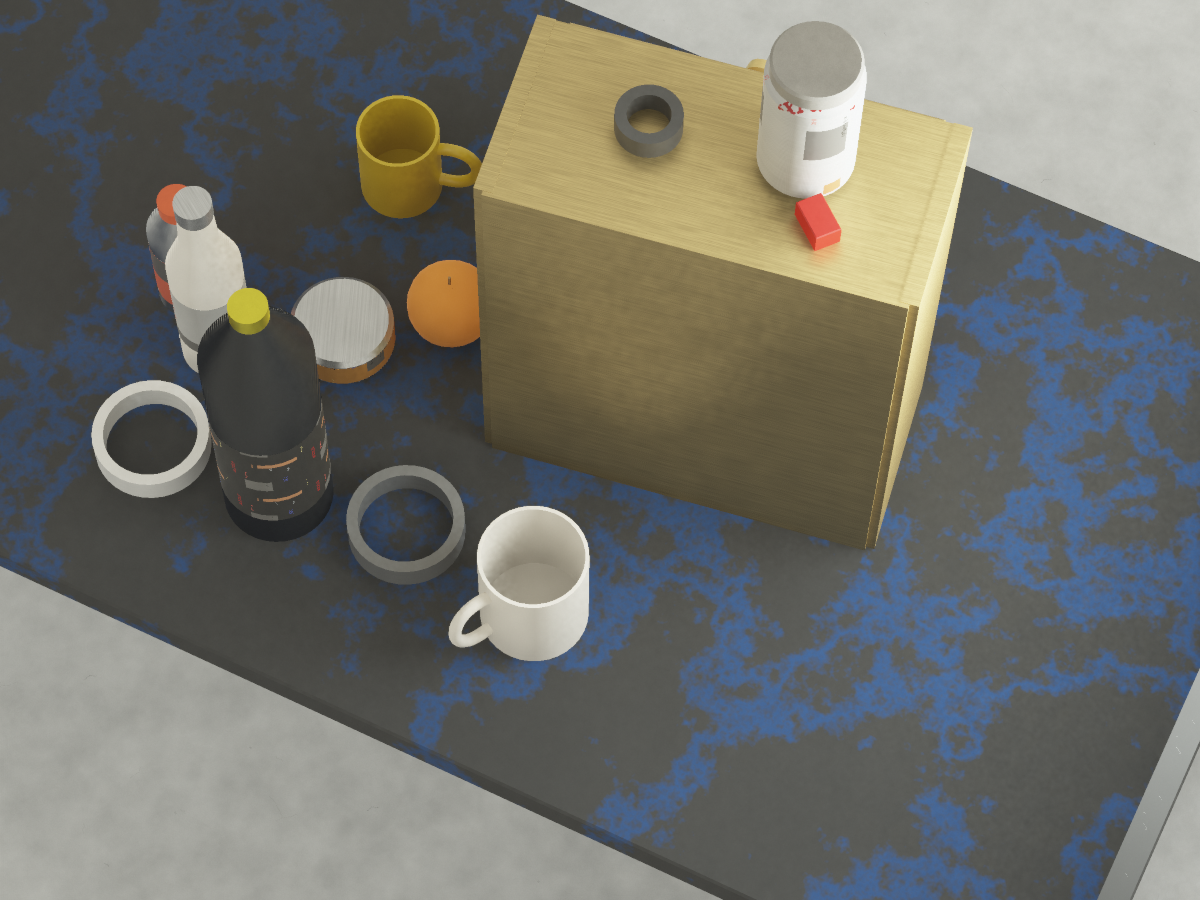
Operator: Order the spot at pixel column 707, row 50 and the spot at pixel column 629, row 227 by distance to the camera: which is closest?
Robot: spot at pixel column 629, row 227
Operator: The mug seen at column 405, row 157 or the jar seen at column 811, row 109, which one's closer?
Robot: jar
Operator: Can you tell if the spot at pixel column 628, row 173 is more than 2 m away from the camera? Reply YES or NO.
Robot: YES
